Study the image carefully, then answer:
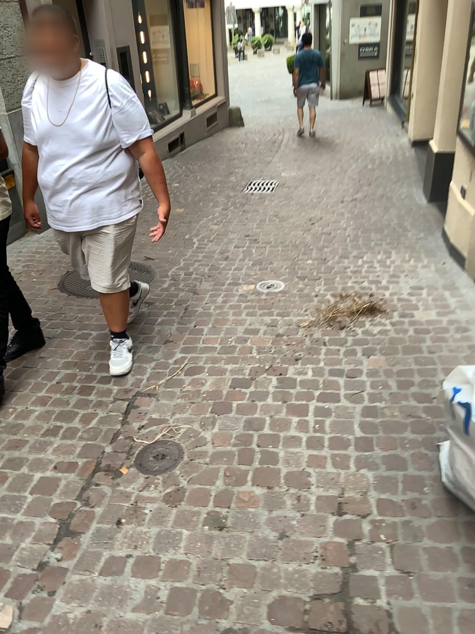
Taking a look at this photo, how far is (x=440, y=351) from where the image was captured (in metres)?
2.63

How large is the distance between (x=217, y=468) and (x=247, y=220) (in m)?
3.25

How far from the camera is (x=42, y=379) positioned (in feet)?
9.12

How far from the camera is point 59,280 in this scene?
3975 millimetres

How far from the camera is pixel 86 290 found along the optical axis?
150 inches

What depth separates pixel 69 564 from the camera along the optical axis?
5.79ft

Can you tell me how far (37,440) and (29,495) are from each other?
12.9 inches

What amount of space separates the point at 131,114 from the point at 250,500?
1.71m

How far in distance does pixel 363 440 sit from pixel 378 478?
204 millimetres

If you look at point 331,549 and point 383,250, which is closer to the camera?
point 331,549

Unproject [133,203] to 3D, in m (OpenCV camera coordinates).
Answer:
(-0.50, -0.52, 2.56)

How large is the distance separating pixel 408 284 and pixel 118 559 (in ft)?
8.04

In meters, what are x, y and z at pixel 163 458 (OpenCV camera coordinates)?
(-0.31, 0.62, 2.19)

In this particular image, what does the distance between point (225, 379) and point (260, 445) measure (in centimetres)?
54

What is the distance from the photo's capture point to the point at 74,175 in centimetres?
239

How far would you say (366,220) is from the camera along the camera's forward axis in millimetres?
4684

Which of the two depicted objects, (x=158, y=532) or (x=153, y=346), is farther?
(x=153, y=346)

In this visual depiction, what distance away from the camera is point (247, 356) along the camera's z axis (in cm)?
282

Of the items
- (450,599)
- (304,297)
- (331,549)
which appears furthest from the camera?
(304,297)

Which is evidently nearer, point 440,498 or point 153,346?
point 440,498

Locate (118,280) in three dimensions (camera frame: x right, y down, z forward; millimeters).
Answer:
(-634, -163, 2824)

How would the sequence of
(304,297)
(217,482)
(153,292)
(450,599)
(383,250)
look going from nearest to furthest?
(450,599), (217,482), (304,297), (153,292), (383,250)

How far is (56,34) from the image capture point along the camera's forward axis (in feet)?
7.04
